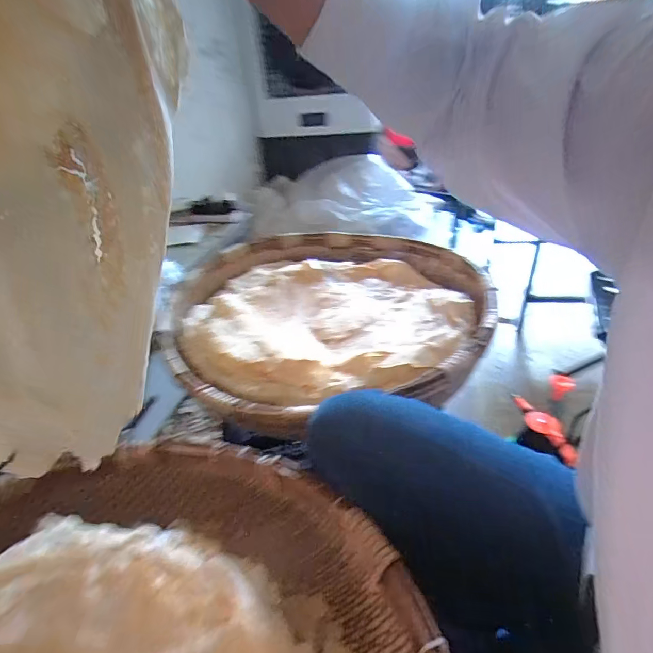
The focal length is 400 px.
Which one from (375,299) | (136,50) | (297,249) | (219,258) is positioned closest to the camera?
(136,50)

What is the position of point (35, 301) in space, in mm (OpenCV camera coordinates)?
(-211, -18, 291)

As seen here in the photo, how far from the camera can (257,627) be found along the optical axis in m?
0.40

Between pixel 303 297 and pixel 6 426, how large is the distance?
0.68 meters

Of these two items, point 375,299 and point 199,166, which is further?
point 199,166

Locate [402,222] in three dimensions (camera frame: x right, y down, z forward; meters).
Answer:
(0.367, -0.508, 1.943)

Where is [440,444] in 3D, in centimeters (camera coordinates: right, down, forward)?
(15.3, 16.0, 53.9)

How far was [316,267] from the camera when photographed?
1.03 metres

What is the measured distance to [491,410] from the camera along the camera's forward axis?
1.19 meters

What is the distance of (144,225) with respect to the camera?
325 mm

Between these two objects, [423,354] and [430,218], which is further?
[430,218]

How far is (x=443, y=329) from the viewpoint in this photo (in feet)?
2.53

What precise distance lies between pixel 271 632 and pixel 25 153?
455 mm

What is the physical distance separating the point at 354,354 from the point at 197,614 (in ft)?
1.43

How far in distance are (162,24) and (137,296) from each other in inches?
7.94

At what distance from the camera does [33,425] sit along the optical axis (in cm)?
31.8

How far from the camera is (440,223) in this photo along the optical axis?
6.018 ft

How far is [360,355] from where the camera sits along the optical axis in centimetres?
70.5

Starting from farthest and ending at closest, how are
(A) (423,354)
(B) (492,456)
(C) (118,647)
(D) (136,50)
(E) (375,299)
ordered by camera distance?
(E) (375,299) → (A) (423,354) → (B) (492,456) → (C) (118,647) → (D) (136,50)

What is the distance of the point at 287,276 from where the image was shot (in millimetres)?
987

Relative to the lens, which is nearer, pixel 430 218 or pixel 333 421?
pixel 333 421

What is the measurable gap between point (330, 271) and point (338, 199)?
3.673 ft

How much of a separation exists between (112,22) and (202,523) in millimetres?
584
